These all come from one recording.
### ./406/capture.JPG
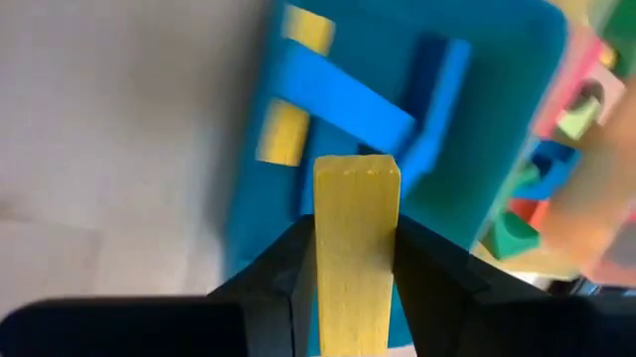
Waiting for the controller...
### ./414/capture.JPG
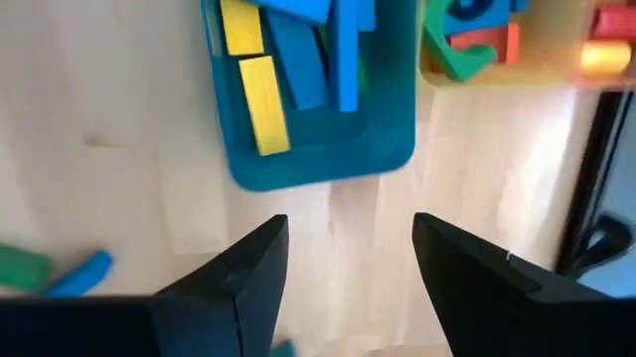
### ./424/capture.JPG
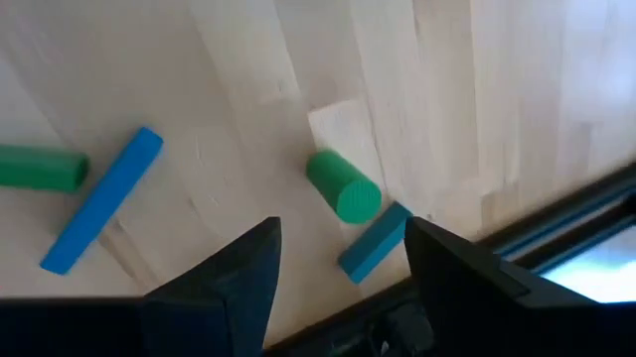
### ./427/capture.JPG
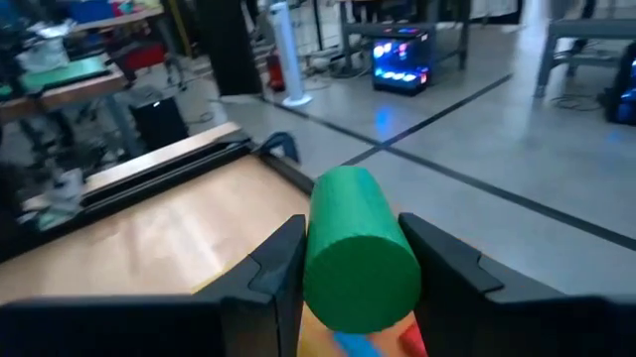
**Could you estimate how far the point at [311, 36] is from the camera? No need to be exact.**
Approx. 4.16 meters.

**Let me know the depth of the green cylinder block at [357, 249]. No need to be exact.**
Approx. 0.08 meters.

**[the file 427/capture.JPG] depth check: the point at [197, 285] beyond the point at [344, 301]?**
Yep.

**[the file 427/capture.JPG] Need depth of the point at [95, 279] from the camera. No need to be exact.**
Approx. 0.39 meters.

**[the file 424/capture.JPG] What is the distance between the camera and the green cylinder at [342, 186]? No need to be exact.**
Approx. 0.19 meters.

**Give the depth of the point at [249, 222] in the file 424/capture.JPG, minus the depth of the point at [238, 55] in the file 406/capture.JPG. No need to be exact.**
0.08 meters.

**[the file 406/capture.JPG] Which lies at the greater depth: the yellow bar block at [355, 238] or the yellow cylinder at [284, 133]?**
The yellow cylinder.

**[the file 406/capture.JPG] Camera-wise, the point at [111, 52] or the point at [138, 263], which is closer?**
The point at [111, 52].

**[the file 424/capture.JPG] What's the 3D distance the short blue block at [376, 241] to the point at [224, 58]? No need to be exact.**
Approx. 0.18 meters.

